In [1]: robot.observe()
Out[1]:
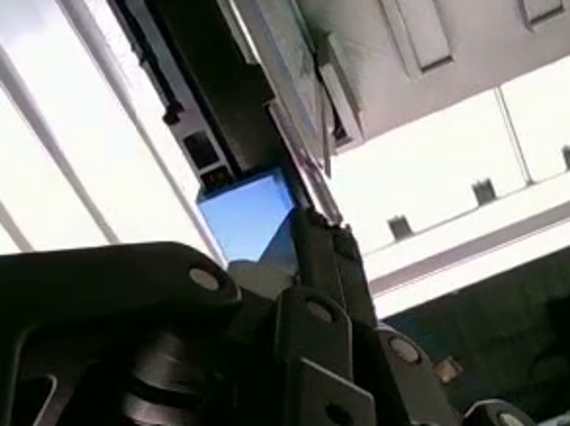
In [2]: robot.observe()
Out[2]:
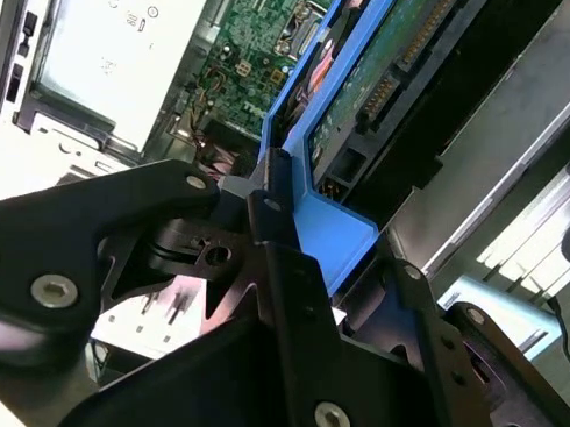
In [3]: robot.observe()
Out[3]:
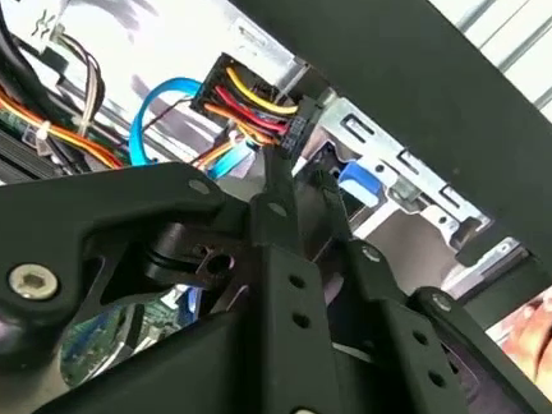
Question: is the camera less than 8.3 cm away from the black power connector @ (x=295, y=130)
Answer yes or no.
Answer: No

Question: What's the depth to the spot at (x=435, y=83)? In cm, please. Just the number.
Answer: 15.7

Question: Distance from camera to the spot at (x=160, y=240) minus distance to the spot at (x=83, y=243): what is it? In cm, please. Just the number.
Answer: 2.4

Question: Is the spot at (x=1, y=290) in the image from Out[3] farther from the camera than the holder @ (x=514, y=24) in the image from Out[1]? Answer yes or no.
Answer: No

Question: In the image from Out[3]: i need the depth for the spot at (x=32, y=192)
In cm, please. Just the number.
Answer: 8.4

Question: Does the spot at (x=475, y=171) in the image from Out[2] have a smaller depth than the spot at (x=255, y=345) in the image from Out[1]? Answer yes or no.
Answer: No

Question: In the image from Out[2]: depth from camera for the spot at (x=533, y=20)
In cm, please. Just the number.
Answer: 10.9

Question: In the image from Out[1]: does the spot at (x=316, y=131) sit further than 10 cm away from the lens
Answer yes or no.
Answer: Yes

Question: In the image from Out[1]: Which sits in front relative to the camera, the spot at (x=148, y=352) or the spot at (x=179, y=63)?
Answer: spot at (x=148, y=352)

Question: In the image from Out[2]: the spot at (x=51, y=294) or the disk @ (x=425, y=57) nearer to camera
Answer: spot at (x=51, y=294)

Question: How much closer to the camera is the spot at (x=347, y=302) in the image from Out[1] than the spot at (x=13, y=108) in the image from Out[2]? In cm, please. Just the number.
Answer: 16.2

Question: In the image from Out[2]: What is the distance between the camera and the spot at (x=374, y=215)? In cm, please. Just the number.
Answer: 13.8

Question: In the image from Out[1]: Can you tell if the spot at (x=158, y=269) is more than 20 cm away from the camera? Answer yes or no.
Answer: No

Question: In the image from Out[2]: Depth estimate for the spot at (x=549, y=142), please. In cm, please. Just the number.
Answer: 30.8

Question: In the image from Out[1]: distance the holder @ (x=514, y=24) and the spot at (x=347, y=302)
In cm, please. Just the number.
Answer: 20.4

